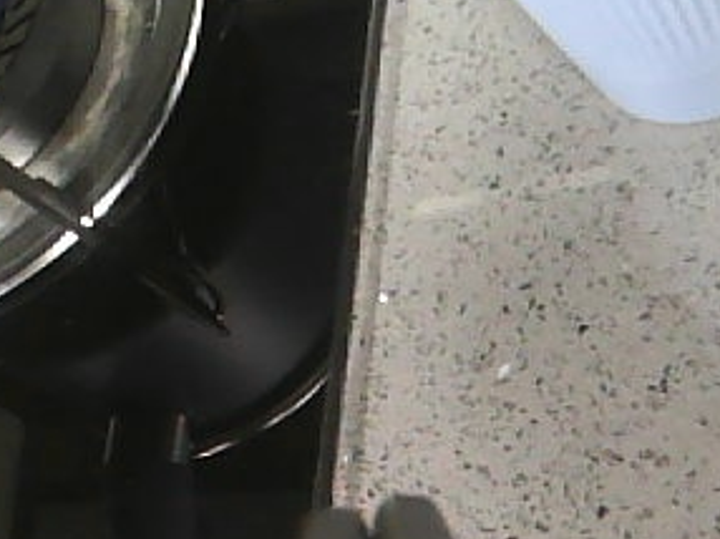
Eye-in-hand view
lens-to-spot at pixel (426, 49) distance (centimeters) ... 34.4
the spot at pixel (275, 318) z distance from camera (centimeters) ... 32.4
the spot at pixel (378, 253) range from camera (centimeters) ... 32.0
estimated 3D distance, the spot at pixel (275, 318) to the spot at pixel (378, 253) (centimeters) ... 3.2
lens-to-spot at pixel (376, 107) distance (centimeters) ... 34.3
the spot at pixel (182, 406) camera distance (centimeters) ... 32.6
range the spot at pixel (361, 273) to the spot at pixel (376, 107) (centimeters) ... 5.2
